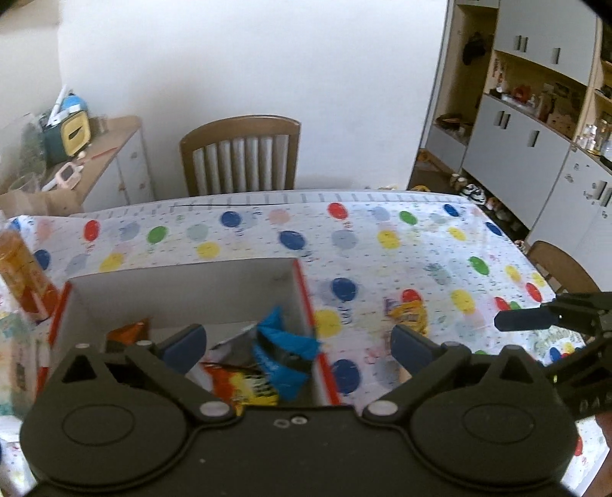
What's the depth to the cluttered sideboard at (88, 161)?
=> Maybe 63.9cm.
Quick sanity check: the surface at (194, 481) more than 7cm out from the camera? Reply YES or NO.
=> NO.
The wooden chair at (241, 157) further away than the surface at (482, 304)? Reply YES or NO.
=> YES.
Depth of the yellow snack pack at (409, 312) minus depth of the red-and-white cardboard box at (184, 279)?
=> Roughly 5.4cm farther from the camera.
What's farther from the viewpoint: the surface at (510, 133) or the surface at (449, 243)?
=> the surface at (510, 133)
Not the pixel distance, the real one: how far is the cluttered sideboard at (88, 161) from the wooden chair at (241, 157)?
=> It's about 55.0cm.
